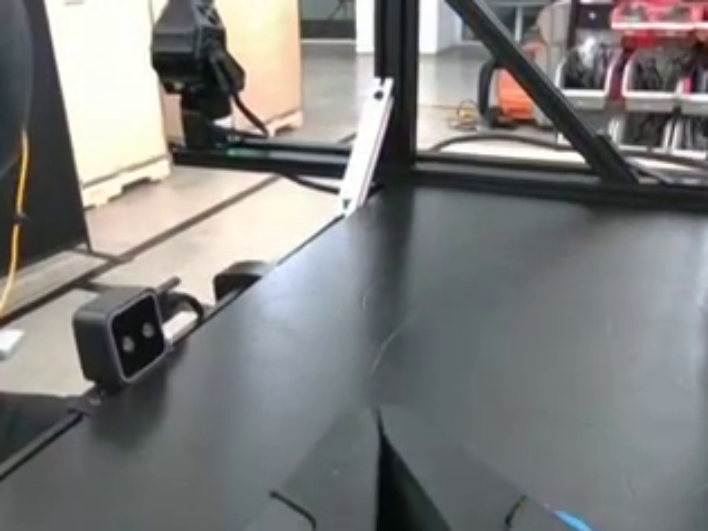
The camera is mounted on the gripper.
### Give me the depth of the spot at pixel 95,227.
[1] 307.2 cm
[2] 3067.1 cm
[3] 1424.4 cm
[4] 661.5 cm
[1] 307.2 cm

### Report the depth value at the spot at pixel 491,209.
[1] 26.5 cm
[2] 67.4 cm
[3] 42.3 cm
[2] 67.4 cm

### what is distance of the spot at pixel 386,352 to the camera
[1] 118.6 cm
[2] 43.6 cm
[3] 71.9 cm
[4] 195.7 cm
[2] 43.6 cm

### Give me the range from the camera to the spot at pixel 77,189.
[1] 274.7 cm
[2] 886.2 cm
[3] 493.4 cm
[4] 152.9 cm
[1] 274.7 cm

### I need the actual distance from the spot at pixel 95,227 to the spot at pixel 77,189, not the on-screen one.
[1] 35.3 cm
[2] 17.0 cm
[1] 35.3 cm

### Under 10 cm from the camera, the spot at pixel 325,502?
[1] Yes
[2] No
[1] Yes

